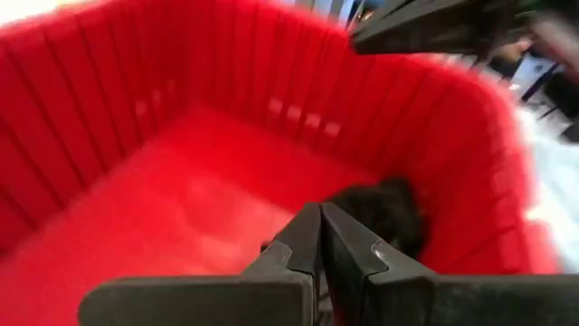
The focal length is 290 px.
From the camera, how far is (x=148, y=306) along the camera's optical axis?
0.04m

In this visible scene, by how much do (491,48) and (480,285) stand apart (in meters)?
0.18

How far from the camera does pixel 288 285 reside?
0.04 meters

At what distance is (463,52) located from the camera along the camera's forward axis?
171 millimetres

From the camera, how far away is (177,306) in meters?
0.04

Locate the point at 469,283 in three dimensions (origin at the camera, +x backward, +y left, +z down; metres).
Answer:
(-0.035, -0.021, 0.014)

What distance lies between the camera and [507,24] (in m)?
0.16

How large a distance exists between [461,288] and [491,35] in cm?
17.8

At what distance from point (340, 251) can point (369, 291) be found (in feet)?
0.07

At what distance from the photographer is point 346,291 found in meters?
0.07

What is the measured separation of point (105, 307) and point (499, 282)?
4.9 centimetres

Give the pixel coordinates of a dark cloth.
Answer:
(382, 210)

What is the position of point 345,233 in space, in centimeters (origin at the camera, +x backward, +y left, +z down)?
(-7.8, -1.4, 1.8)

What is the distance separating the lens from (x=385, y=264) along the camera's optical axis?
61 mm

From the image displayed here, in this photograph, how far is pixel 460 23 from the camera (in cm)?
16.4
